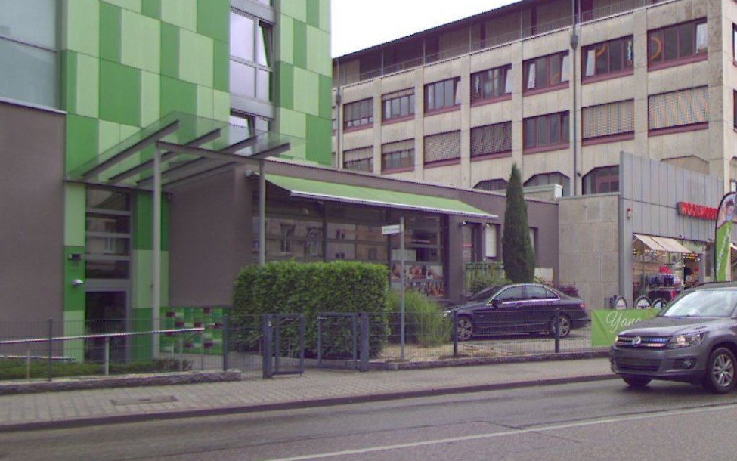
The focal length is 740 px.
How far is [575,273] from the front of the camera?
26.1m

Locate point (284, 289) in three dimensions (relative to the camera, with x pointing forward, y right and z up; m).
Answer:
(15.89, -1.69, -1.18)

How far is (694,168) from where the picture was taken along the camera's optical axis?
96.8 feet

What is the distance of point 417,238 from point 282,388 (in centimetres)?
1164

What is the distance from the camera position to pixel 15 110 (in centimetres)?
1649

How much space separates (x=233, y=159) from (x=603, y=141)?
2353 cm

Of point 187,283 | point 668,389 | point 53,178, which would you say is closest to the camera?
point 668,389

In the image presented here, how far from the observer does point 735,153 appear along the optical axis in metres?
33.1

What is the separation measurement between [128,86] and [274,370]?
844cm

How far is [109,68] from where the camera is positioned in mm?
18104

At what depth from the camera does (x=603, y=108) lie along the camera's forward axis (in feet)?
118

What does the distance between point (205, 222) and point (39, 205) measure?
11.0 feet

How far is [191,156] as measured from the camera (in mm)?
16854

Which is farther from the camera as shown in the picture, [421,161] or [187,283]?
[421,161]

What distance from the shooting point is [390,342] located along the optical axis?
1676cm

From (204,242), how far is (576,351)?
351 inches

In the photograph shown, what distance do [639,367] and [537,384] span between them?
1602 mm

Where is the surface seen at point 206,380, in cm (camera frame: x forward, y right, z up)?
(1200, -247, -225)

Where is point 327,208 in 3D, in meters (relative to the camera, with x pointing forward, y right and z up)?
(19.98, -1.01, 0.53)

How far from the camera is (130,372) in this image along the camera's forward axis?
39.5 ft

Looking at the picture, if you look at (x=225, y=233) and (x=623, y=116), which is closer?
(x=225, y=233)

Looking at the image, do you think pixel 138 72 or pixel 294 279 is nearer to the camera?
pixel 294 279

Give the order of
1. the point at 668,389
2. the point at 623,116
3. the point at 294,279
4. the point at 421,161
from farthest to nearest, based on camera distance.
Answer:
the point at 421,161 > the point at 623,116 > the point at 294,279 > the point at 668,389
